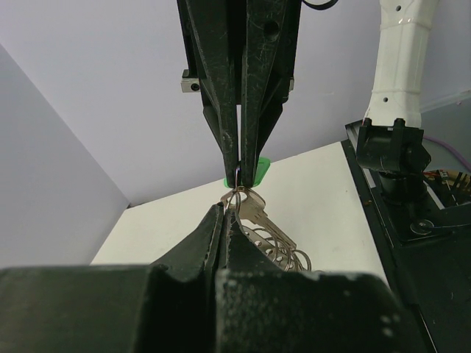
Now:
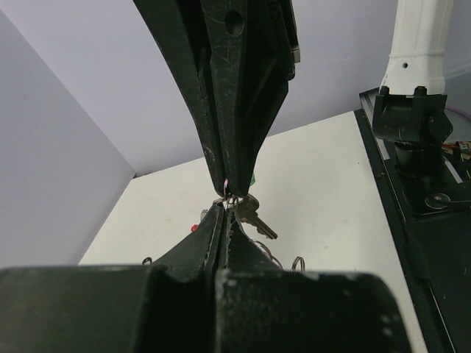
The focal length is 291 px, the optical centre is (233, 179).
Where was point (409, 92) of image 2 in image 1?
[389, 123]
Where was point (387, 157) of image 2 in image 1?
[373, 185]
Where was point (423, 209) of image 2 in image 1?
[409, 235]
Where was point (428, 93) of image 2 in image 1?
[406, 124]
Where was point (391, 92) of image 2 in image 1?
[373, 123]
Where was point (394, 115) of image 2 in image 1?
[376, 145]
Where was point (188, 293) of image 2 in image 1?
on the gripper
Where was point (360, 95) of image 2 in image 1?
[346, 126]
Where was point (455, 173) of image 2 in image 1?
[437, 199]
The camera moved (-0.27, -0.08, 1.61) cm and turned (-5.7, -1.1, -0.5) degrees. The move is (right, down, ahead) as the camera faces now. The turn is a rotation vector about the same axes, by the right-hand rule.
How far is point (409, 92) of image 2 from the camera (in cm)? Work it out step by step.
Same point in image 1: (389, 123)
Lens distortion: small
Without the rotation = (389, 123) rotated by (5.7, 1.1, 0.5) degrees = (401, 93)
Shift in x = 401 - 409 = -8 px, too small to triangulate
Depth by eye ≈ 37.2 cm
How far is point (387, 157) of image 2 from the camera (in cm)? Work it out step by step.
Same point in image 1: (373, 185)
Lens distortion: small
Without the rotation = (373, 185) rotated by (5.7, 1.1, 0.5) degrees = (380, 157)
Shift in x = 380 - 387 = -7 px, too small to triangulate
Depth by eye ≈ 52.0 cm
